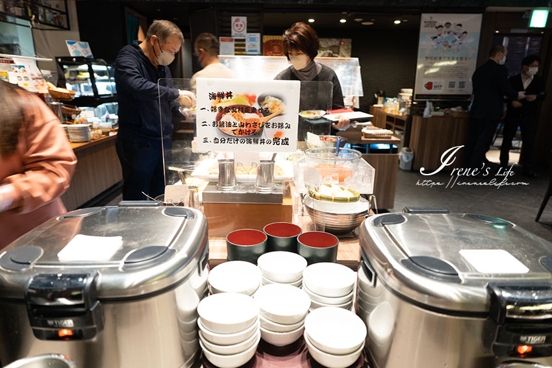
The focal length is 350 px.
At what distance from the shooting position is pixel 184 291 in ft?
2.36

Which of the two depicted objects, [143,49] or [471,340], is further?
[143,49]

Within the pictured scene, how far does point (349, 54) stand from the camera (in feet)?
32.1

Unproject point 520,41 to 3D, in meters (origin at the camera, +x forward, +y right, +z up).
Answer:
(9.00, 6.32, 3.69)

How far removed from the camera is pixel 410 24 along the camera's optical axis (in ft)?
29.1

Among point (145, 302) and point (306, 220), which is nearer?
point (145, 302)

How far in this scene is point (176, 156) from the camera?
1.47 m

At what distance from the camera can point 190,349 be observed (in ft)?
2.52

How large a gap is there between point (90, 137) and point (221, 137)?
10.9 feet

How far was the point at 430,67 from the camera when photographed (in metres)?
5.84

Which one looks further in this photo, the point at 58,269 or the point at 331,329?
the point at 331,329

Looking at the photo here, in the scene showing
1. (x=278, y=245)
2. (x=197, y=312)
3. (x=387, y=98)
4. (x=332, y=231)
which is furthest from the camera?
(x=387, y=98)

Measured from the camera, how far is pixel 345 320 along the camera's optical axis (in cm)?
83

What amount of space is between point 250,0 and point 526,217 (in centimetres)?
486

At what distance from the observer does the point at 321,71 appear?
2439 millimetres

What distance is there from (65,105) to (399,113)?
6.17m

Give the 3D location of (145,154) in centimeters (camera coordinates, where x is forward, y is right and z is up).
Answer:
(259, -97, 22)

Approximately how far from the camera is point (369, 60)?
985cm

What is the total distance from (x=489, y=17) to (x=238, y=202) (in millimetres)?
6547

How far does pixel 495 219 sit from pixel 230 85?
918mm

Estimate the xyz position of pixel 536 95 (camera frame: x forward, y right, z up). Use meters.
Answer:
(5.58, 4.18, 1.42)

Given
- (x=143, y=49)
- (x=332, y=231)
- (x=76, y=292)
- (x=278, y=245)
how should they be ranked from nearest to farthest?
(x=76, y=292), (x=278, y=245), (x=332, y=231), (x=143, y=49)

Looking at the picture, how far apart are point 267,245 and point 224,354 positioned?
420mm
